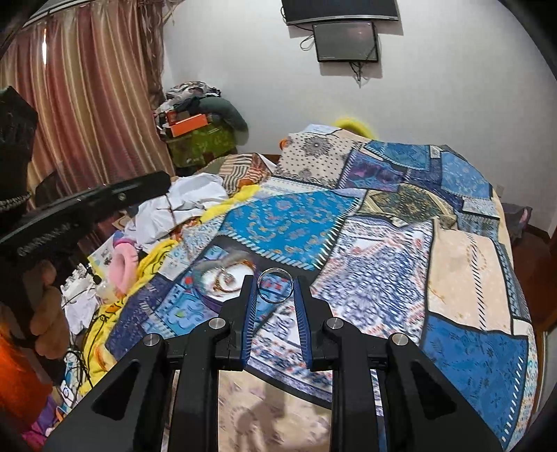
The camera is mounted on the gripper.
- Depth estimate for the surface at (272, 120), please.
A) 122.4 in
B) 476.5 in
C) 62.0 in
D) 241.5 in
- C
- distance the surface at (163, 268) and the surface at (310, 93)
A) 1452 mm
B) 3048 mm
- A
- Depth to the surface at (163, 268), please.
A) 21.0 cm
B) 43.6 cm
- B
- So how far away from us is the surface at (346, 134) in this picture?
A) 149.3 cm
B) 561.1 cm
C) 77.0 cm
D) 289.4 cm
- C
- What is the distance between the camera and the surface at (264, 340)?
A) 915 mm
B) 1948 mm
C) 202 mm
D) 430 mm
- C
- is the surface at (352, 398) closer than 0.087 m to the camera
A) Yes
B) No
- A
